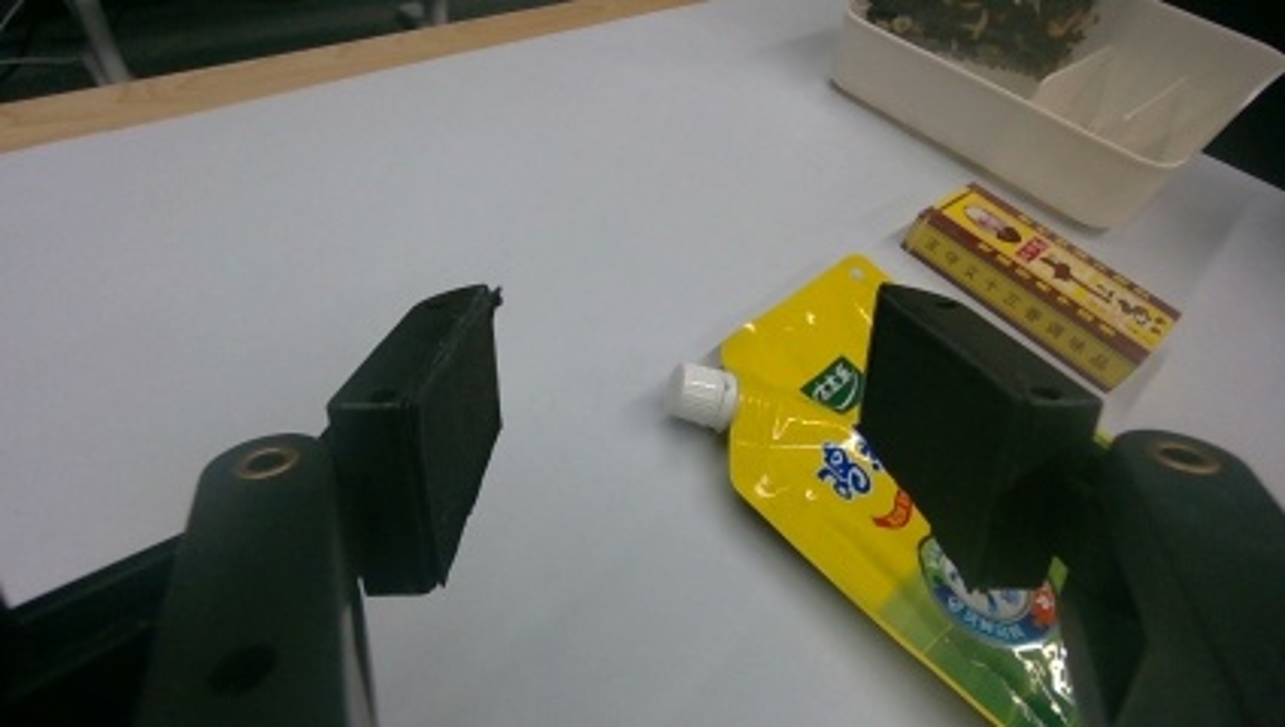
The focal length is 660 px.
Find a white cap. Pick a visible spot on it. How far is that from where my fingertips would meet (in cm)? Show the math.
Where the fingertips would meet: at (671, 335), depth ≈ 10.8 cm
White cap: at (701, 392), depth ≈ 22.9 cm
Forward = object depth - fingertip depth = 22.9 - 10.8 = 12.1 cm
Right of the fingertips ≈ 1.6 cm
Down from the fingertips ≈ 1.4 cm
Distance = √(forward² + right² + down²) = √(12.1² + 1.6² + 1.4²) = 12.3 cm
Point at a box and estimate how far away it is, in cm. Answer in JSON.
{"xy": [1086, 134], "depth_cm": 36.1}
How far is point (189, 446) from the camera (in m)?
0.205
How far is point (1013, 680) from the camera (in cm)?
18.4
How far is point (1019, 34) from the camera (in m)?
0.447
